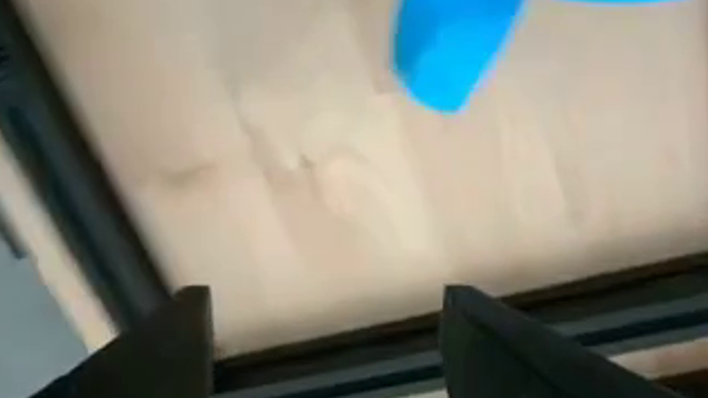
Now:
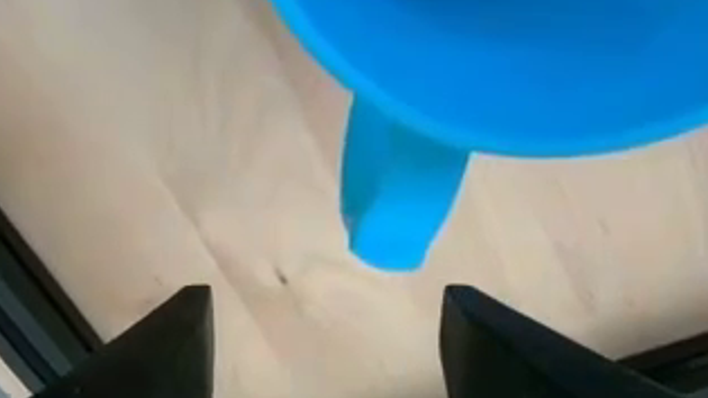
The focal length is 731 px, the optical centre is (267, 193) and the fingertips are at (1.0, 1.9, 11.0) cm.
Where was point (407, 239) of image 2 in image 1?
[453, 81]
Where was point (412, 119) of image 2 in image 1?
out of view
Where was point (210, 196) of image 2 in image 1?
[253, 77]
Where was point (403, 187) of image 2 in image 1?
[456, 37]
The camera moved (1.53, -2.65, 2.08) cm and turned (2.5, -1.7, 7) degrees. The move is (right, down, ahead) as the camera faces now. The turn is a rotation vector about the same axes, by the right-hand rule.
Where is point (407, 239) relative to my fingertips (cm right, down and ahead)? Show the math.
Same point in image 1: (453, 81)
Lens distortion: small
Without the rotation = (453, 81) rotated by (-2.5, 1.7, -7) degrees = (462, 90)
Parallax in y = 90 - 239 = -149 px
Pixels from centre = 90 - 193 = -103 px
Depth = (focal length * move down - pixels from centre * move ahead) / parallax = (731 * (-2.65) - (-103) * 2.08) / (-149) = (-1937.15 - (-214.24)) / (-149) = -1722.91 / (-149) = 11.6 cm
Right of the camera = (x - centre x) * depth / focal length = (407 - 267) * 11.6 / 731 = 2.2 cm
Down from the camera = (y - centre y) * depth / focal length = (239 - 193) * 11.6 / 731 = 0.7 cm
Offset = (right, down, depth) - fingertips = (2.2, 0.7, 11.6) - (1.0, 1.9, 11.0) = (1.2, -1.2, 0.6) cm
Would closing now pinch that exact spot? maybe
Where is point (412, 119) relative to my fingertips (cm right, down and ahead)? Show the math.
Same point in image 1: out of view, so can't triangulate
Depth ~ 9.4 cm
Right of the camera = (x - centre x) * depth / focal length = (412 - 267) * 9.4 / 731 = 1.9 cm
Down from the camera = (y - centre y) * depth / focal length = (119 - 193) * 9.4 / 731 = -1.0 cm
Offset = (right, down, depth) - fingertips = (1.9, -1.0, 9.4) - (1.0, 1.9, 11.0) = (0.9, -2.9, -1.6) cm
Would closing now pinch that exact spot? no
